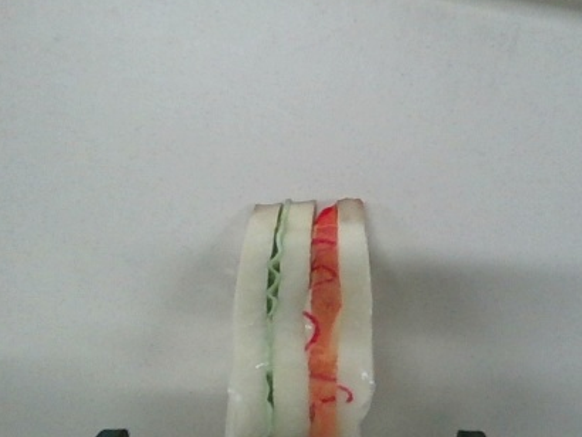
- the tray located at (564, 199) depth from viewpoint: 0.23 meters.
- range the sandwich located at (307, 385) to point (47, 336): 0.13 meters.
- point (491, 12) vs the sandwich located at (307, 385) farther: Point (491, 12).
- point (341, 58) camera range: 0.23 meters.
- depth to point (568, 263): 0.23 meters.
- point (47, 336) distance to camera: 0.25 meters.
